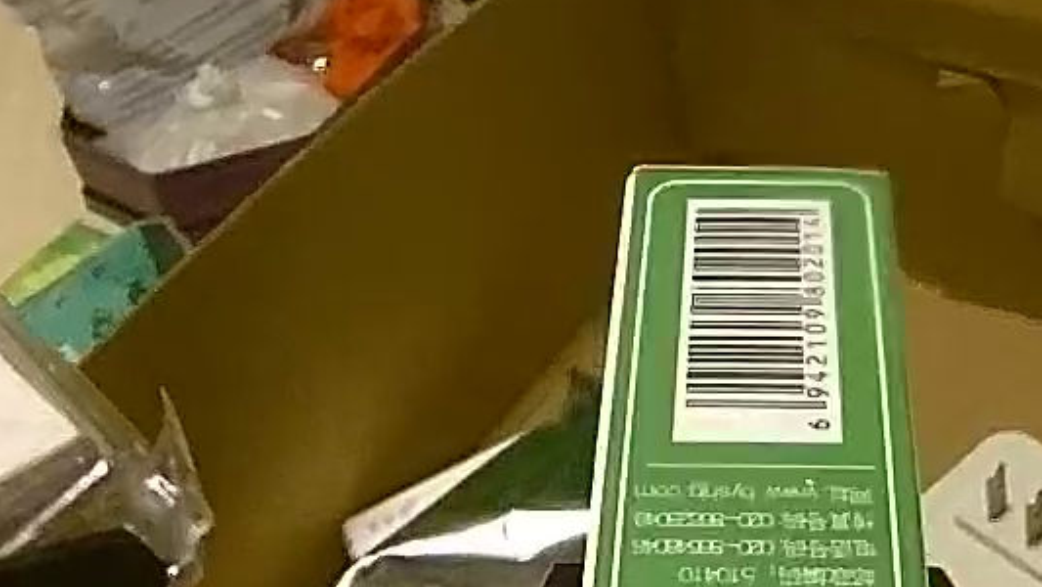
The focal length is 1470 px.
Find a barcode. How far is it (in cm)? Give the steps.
Position in the image: (753, 359)
Edges: (681, 321), (833, 321)
Size in pixels = 833 - 681 = 152 px
Physical size ≈ 1.4 cm
Depth = focal length · physical size / size in pixels = 1470 · 1.4 / 152 = 13.5 cm
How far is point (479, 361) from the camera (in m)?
0.43
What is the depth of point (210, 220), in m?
0.99
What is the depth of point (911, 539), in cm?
11.2
